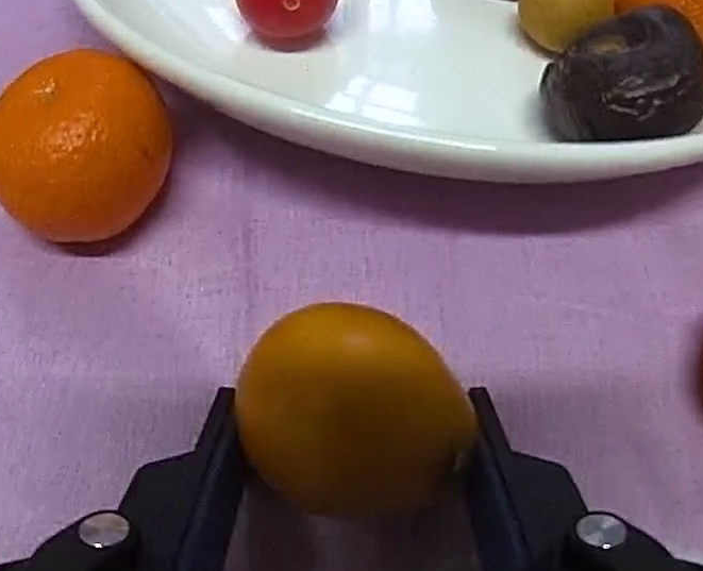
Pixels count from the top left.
- What's the range from the camera to pixel (471, 173)? Tell me briefly.
- Approximately 5.2 in.
- How far are pixel (187, 166) and pixel (471, 173) from each other? Tell me briefly.
- About 2.8 in.
- Report the depth value at pixel (557, 178). Tell me briefly.
- Estimated at 5.1 in.
- is pixel (162, 325) nearer to camera compared to pixel (447, 489)
Write 1 for yes and 0 for no.
- 0
